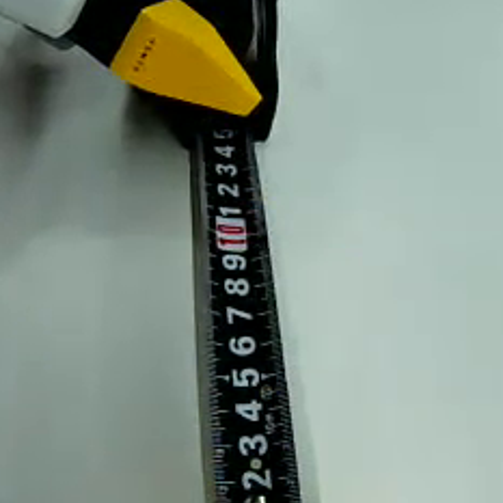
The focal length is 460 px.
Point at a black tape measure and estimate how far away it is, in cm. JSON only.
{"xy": [255, 493], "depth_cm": 10.9}
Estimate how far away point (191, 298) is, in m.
0.163
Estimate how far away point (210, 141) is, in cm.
16.6
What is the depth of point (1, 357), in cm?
15.3
